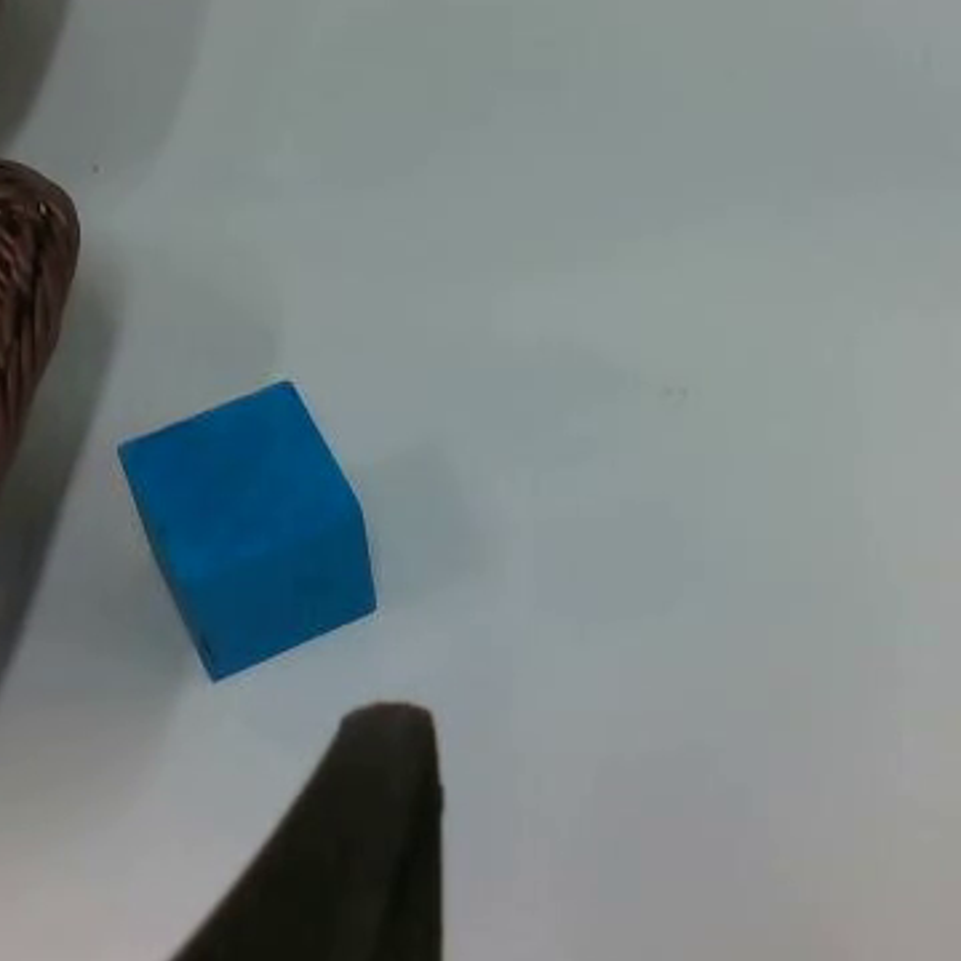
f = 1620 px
Let's figure out how wide the blue cube is. -> Around 2.1 in.
